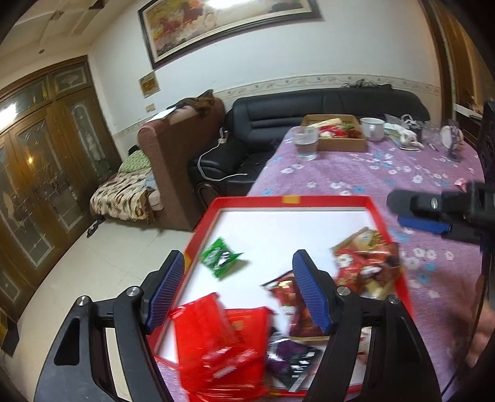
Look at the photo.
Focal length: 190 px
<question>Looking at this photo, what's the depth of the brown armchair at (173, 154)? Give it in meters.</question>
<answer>1.235</answer>
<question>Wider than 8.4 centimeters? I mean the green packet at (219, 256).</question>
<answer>Nope</answer>
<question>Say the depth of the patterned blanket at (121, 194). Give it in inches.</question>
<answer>65.9</answer>
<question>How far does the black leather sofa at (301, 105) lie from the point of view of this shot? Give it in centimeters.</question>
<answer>134.2</answer>
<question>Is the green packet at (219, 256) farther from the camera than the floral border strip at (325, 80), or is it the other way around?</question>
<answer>floral border strip</answer>
